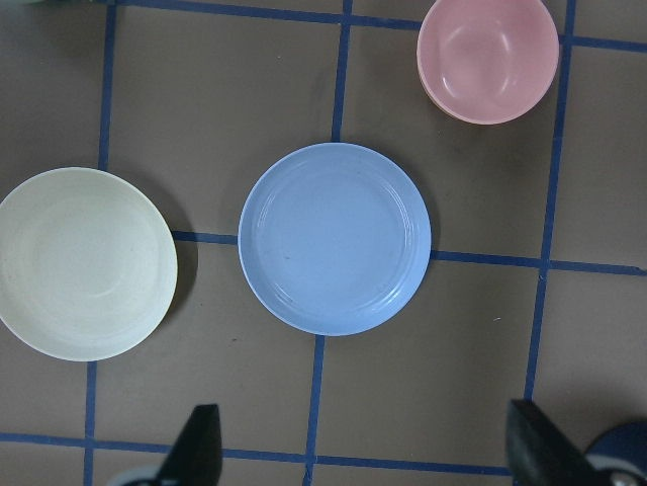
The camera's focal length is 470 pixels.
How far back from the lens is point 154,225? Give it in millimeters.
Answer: 489 millimeters
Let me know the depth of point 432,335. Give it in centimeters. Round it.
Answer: 52 centimeters
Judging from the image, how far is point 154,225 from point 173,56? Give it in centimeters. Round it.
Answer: 18 centimeters
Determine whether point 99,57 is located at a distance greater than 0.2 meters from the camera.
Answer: yes
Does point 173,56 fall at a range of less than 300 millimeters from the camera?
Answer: no
